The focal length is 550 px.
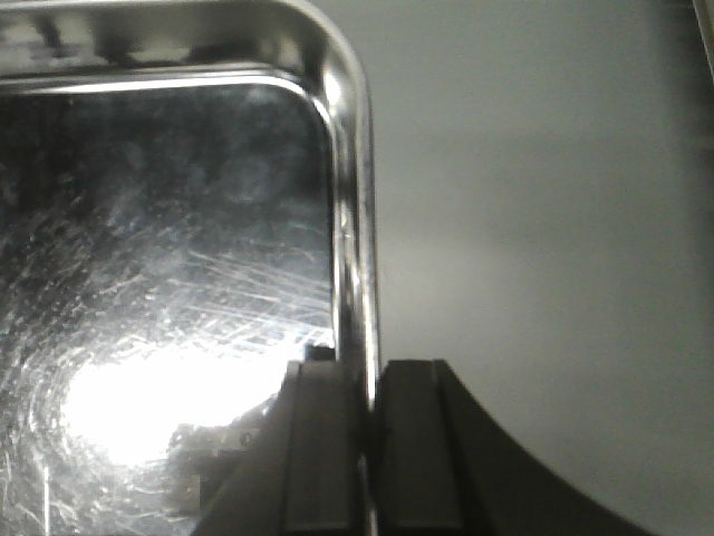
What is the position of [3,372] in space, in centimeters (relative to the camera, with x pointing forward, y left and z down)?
(14.5, 9.2, 3.2)

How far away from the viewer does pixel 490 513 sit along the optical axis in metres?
0.068

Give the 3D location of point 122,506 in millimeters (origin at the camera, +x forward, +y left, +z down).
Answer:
(141, 60, 65)

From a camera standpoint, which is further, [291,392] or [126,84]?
[126,84]

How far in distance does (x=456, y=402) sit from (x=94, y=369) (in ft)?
0.329

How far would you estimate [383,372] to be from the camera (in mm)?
110

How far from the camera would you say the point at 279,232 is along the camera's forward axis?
153 millimetres

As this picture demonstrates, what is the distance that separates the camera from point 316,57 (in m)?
0.150

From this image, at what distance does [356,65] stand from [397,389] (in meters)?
0.089

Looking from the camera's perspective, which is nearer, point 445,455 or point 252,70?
point 445,455

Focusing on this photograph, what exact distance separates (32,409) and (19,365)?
0.012m

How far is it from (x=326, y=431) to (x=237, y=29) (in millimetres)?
107

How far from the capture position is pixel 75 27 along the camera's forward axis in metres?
0.142

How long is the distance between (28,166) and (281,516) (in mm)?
129

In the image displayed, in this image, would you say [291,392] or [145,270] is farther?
[145,270]

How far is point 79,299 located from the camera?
0.149 m

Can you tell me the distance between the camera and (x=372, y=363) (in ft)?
0.429

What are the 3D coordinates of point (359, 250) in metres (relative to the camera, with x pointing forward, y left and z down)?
(0.147, -0.001, 0.000)

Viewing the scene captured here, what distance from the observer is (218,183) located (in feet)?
0.508

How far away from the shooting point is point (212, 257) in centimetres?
15.0
